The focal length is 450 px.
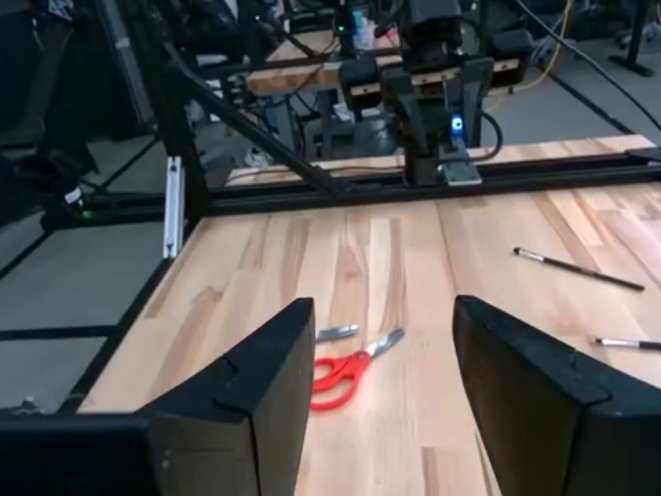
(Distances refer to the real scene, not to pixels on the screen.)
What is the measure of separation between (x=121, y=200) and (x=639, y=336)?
0.762 m

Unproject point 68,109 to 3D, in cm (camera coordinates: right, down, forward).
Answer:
(-43.8, -23.2, 76.4)

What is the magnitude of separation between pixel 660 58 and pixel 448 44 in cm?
492.6

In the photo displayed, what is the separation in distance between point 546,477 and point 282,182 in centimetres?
72.0

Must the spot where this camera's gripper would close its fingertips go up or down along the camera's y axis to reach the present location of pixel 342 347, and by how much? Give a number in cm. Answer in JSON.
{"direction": "down", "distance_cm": 8.2}

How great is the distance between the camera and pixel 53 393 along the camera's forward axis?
1630 millimetres

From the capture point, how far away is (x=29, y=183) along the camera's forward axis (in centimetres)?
71.7

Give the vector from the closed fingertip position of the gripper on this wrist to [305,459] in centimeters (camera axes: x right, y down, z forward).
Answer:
(-3.5, 15.0, 24.8)

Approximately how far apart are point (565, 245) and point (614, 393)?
53.4 centimetres

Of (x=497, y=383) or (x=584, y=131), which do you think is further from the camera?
(x=584, y=131)

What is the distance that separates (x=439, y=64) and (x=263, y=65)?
4.687 feet

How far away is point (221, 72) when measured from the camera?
1719mm

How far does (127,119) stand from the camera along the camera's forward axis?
379.5 cm

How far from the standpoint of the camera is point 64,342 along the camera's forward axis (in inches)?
73.17

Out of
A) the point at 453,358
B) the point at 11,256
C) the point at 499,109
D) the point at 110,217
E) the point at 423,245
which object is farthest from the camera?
the point at 499,109

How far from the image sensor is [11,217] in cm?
283.8

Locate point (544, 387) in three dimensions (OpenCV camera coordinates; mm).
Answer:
(34, 22, 70)

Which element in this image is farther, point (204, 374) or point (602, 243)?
point (602, 243)

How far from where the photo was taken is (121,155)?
11.866ft

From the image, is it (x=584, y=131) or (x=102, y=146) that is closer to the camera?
(x=584, y=131)

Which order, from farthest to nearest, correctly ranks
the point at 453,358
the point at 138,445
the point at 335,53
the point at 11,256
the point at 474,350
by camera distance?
the point at 11,256
the point at 335,53
the point at 453,358
the point at 474,350
the point at 138,445

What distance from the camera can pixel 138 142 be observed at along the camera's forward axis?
12.395ft

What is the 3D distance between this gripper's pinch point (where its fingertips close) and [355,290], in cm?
41.8

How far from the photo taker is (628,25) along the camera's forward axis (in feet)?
13.422

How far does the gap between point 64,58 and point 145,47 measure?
0.248 meters

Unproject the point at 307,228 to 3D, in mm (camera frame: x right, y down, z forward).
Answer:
(-33, -29, 663)

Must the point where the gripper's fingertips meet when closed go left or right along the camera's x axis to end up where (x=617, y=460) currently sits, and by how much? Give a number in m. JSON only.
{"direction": "right", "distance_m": 0.020}
